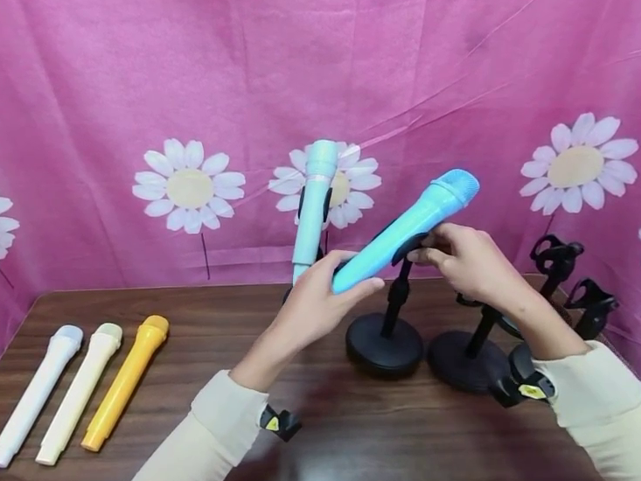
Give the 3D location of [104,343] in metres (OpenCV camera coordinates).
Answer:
(-0.348, 0.186, 0.605)

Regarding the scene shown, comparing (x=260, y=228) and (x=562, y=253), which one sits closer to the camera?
(x=562, y=253)

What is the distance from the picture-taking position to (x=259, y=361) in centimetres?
40.2

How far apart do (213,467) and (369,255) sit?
0.968 ft

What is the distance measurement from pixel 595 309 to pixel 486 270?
18.1cm

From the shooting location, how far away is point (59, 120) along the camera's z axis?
20.65 inches

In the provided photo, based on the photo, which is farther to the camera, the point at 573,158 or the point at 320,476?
the point at 573,158

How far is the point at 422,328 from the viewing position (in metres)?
0.684

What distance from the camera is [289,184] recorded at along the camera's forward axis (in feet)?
2.267

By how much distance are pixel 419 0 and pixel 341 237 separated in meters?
0.414

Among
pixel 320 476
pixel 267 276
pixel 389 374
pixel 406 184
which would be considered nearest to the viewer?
pixel 320 476

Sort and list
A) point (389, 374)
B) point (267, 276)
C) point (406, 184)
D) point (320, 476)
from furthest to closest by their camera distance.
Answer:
point (267, 276), point (406, 184), point (389, 374), point (320, 476)

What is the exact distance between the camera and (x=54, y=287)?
28.28 inches

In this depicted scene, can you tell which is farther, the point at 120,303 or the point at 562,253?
the point at 120,303

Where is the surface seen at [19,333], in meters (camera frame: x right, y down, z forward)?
(-0.538, 0.186, 0.644)

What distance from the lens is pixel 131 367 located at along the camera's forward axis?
1.921ft

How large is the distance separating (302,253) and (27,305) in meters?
0.561

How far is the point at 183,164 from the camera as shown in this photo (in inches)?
24.46

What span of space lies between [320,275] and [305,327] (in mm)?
68

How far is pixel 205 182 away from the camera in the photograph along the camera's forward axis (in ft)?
2.137

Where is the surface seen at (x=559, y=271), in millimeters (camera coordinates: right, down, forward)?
(349, 52, 674)

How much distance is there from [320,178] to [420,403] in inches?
15.03

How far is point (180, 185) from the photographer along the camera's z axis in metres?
0.639
